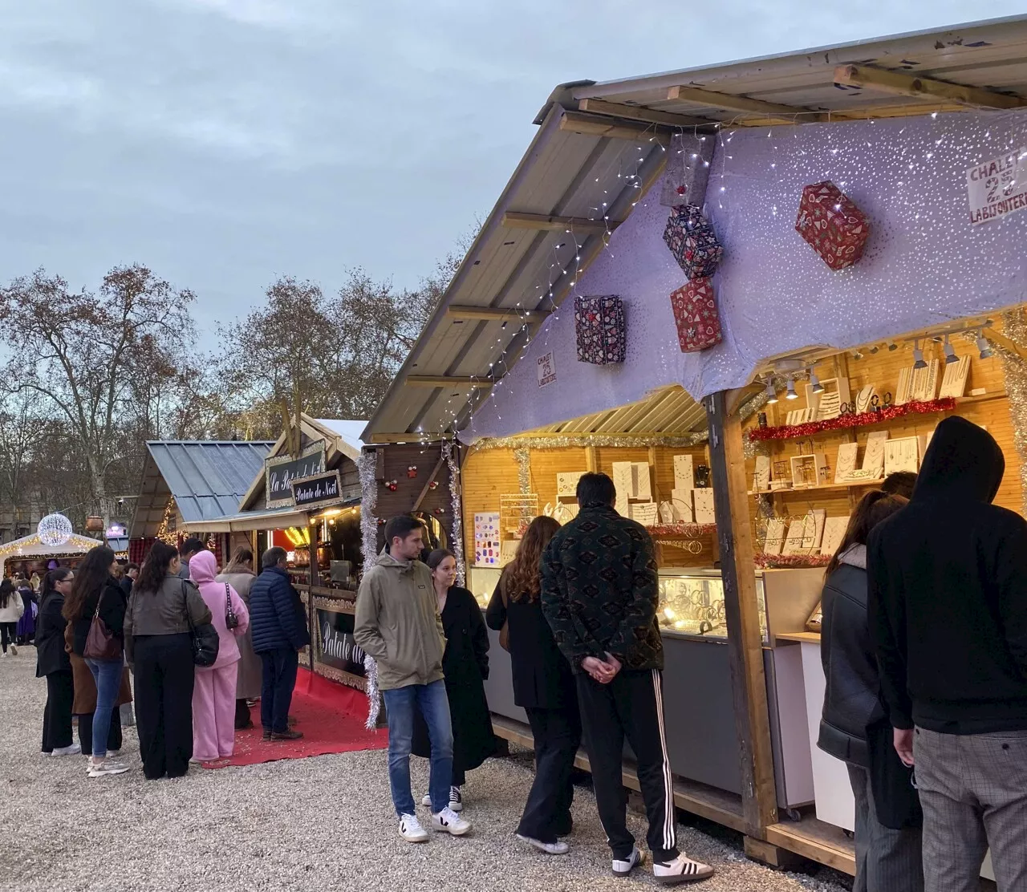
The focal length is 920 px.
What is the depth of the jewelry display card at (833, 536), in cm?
739.8
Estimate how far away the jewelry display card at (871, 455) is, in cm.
702.3
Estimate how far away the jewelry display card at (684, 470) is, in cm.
875.0
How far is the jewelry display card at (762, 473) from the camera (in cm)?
803.9
